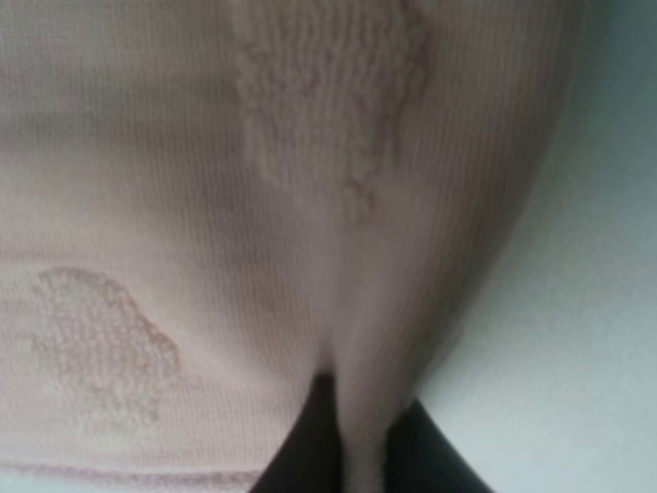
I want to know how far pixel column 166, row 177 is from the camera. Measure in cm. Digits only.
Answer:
10
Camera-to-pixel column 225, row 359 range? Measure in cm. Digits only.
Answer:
11
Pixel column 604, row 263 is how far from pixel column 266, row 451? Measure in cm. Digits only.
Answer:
7
